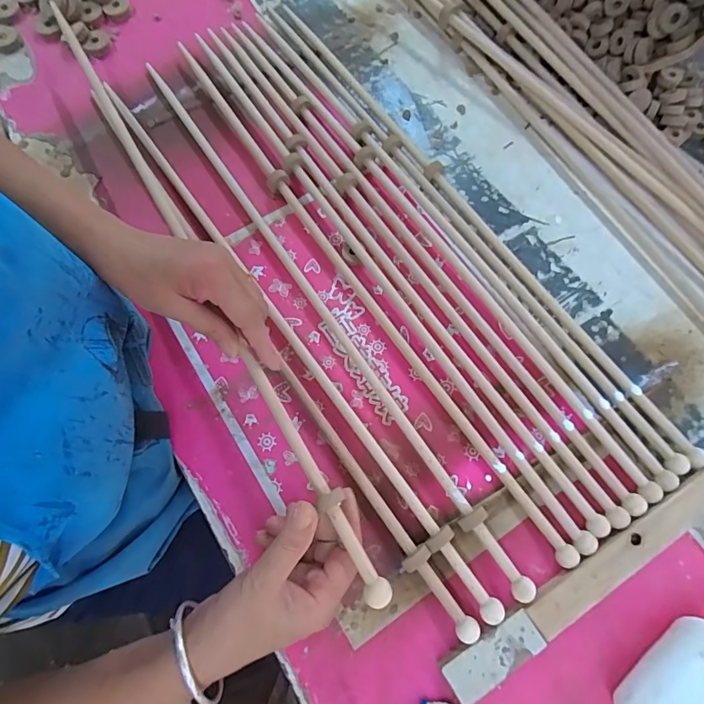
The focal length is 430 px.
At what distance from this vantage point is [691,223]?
0.467 metres

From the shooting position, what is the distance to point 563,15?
513 mm

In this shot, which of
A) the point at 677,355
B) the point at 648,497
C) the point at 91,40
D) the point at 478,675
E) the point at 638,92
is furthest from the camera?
the point at 91,40

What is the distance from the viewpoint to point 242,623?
0.286 metres

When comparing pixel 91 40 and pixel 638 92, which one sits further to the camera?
pixel 91 40

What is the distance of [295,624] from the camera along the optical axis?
0.294 metres

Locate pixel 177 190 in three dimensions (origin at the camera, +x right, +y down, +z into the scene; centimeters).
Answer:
(-19.8, -18.3, 48.9)

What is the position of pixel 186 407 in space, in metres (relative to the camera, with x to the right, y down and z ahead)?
(-0.161, 0.054, 0.419)

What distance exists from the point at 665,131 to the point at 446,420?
1.390 feet

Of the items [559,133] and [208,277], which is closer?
[208,277]

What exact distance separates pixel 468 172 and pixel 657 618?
1.533 feet

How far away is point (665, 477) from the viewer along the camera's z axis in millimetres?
385

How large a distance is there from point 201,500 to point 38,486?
0.565 feet

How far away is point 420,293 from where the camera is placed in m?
0.451

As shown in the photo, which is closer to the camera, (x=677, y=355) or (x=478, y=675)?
(x=478, y=675)

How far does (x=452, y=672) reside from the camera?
0.338 metres

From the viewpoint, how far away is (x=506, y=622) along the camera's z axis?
0.348m

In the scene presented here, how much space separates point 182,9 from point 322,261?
0.421 m

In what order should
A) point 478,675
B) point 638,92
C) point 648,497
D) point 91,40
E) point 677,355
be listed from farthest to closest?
point 91,40 → point 638,92 → point 677,355 → point 648,497 → point 478,675

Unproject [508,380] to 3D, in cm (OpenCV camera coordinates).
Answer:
(15.2, 2.8, 42.1)

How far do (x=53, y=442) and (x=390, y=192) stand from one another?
1.295ft

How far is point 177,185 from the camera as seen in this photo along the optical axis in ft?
1.613

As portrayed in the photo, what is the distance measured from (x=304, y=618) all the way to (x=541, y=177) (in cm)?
50.3
